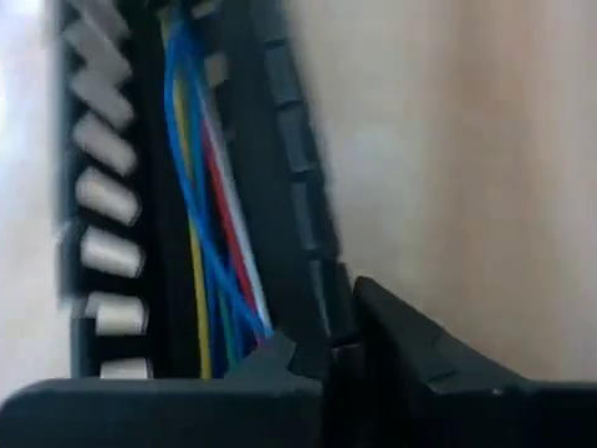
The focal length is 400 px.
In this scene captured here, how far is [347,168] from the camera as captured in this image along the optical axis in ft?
0.381

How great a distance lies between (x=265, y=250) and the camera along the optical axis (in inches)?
4.02

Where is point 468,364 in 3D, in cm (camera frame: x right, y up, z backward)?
(2.6, -2.2, -6.1)

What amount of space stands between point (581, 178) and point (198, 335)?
113 mm

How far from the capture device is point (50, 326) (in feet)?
0.376

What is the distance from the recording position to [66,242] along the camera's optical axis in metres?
0.095

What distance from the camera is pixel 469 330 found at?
0.102 metres

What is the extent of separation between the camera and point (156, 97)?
126mm

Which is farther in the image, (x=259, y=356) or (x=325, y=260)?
(x=325, y=260)

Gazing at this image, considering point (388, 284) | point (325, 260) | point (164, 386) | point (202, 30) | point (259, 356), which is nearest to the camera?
point (164, 386)

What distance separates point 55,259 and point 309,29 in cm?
10.5

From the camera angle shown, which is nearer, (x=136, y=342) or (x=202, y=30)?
(x=136, y=342)

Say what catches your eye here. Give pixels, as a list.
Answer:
- cables [203, 225]

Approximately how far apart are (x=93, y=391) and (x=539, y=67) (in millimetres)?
136

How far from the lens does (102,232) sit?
103 millimetres

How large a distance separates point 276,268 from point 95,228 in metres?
0.047

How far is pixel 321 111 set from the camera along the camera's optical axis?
0.122 metres

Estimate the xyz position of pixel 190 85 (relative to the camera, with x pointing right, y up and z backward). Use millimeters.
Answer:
(-33, 43, -126)
